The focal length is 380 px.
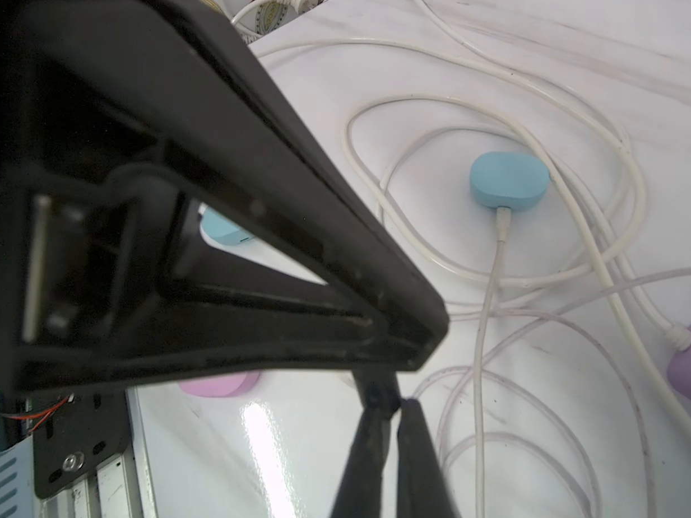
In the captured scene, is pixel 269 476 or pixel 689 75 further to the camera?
pixel 689 75

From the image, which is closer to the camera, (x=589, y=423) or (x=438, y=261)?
(x=589, y=423)

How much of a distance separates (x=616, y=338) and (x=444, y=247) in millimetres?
130

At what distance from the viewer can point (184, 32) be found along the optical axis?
0.196 ft

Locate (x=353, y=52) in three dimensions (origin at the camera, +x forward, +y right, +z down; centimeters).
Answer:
(41.0, 1.1, -22.1)

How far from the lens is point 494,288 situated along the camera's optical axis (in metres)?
0.260

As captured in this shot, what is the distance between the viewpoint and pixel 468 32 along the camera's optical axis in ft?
1.241

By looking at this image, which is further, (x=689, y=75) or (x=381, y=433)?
(x=689, y=75)

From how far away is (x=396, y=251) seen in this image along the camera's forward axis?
0.074 m

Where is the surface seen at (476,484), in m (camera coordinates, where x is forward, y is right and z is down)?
(0.239, 0.082, 0.128)

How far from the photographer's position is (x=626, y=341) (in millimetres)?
242

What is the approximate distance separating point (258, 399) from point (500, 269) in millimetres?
203

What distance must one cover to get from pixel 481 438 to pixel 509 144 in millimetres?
222

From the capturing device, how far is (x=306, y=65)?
42.0 cm

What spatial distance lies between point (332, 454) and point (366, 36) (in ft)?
1.287

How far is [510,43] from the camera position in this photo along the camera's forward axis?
359 millimetres

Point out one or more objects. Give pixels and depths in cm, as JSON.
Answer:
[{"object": "blue headset case", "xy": [508, 181], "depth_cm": 28.2}]

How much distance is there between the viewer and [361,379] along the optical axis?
9.4 cm
